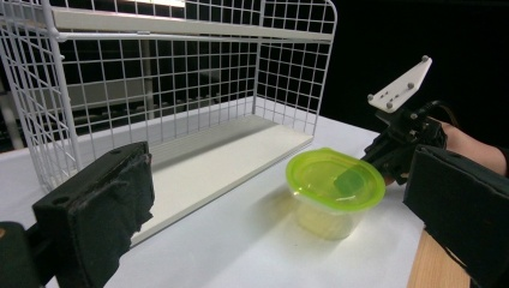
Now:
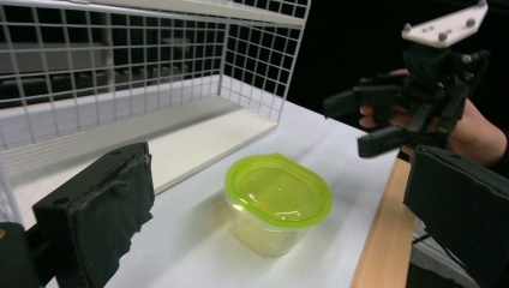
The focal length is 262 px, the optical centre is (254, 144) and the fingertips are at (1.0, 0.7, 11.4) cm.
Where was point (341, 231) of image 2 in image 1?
[397, 216]
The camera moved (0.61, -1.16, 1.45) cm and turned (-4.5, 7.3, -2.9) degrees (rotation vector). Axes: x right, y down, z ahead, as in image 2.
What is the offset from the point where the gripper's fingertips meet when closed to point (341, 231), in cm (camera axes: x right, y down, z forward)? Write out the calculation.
In image 1: (397, 216)
Lens distortion: too large to triangulate
Depth ≈ 30.8 cm
Right of the camera = (x − centre x) × depth / focal length = (341 − 254) × 30.8 / 262 = 10.2 cm
Down from the camera = (y − centre y) × depth / focal length = (231 − 144) × 30.8 / 262 = 10.2 cm
From the fingertips = (right, down, depth) − fingertips = (10.2, 10.2, 30.8) − (1.0, 0.7, 11.4) = (9.2, 9.5, 19.4) cm
Between the fingers? no
